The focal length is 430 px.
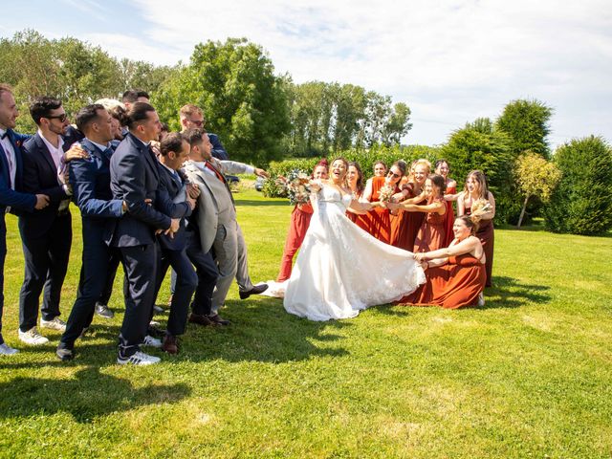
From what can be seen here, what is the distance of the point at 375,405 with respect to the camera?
397cm

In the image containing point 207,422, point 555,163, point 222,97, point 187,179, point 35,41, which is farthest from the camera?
point 35,41

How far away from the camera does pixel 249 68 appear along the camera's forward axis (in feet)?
111

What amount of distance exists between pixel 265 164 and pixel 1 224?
1283 inches

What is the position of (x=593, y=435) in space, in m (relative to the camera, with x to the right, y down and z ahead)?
(2.49, 1.79, 3.71)

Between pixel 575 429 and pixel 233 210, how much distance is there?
4463 mm

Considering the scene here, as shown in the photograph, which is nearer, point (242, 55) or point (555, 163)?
point (555, 163)

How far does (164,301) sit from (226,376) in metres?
2.98

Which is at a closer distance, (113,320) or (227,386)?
(227,386)

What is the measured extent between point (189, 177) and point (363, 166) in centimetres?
2068

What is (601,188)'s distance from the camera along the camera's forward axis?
19656 mm

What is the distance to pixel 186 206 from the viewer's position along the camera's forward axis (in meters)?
4.72

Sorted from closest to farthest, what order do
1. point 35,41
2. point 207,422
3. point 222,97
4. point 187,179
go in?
point 207,422 → point 187,179 → point 222,97 → point 35,41

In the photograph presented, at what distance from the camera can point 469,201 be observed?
816 cm

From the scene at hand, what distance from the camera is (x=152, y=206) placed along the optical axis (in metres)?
4.42

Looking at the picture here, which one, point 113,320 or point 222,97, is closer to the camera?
point 113,320

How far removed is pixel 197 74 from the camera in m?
34.2

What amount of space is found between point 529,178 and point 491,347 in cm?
1700

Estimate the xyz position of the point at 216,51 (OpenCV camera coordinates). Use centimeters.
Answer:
(-739, -1473, 3531)

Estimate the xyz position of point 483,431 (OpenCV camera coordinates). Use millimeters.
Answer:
(1525, 1738, 3674)

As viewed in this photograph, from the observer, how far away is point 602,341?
6.06 m

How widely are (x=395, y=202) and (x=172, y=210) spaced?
4.71m

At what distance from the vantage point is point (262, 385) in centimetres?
425
